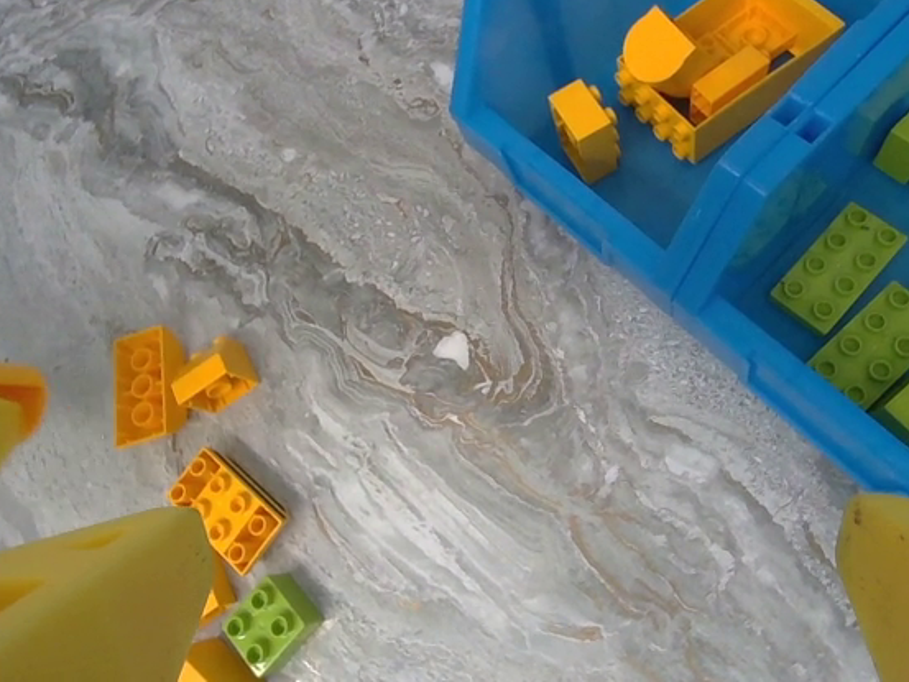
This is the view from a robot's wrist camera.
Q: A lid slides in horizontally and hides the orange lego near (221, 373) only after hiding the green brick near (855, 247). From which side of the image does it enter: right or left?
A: Right
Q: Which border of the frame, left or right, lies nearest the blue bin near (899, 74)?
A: Right
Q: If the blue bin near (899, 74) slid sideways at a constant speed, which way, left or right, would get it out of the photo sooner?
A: Right
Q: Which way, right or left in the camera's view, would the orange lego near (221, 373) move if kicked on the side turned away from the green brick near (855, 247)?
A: Right
